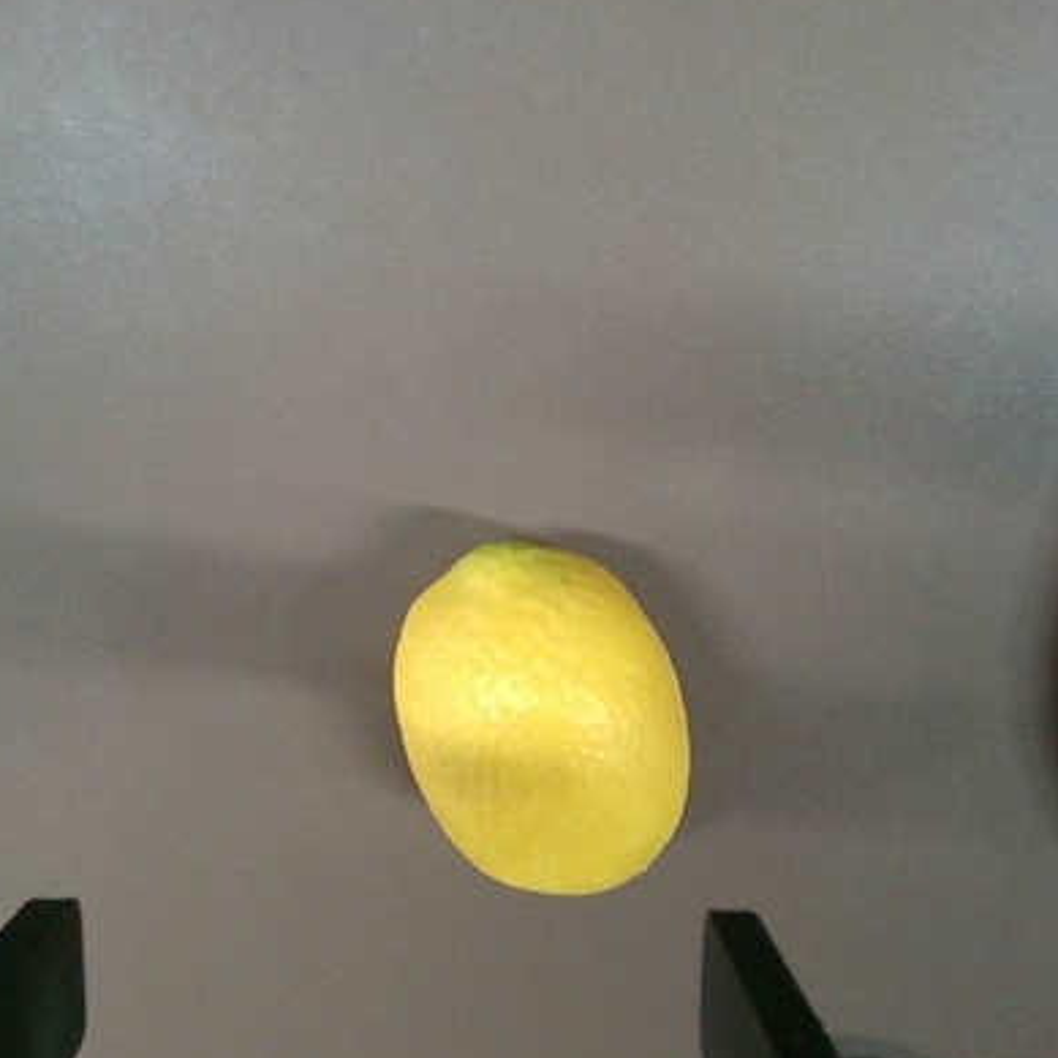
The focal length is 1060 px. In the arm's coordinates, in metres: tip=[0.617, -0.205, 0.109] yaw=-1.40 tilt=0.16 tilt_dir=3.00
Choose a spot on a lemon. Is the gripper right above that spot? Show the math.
Lemon: at (534, 673)
Going straight down, the gripper lands at: (426, 782)
Error right in the picture: about 0.023 m
Error up in the picture: about 0.027 m
Picture right, in the arm's axes = (cos(yaw), sin(yaw)) = (cos(-1.40), sin(-1.40)) = (0.170, -0.985)
Picture up, in the arm's axes = (-sin(yaw), cos(yaw)) = (0.985, 0.170)
Move = error right * picture right + error up * picture up = 0.023 * (0.170, -0.985) + 0.027 * (0.985, 0.170) = (0.031, -0.018) m
Target = tip + move = (0.617, -0.205) + (0.031, -0.018) = (0.648, -0.223) m
Distance to move = sqrt(0.031^2 + (-0.018)^2) = 0.036 m
Lined up (within 0.02 m)? 0.036 >= 0.02, so no
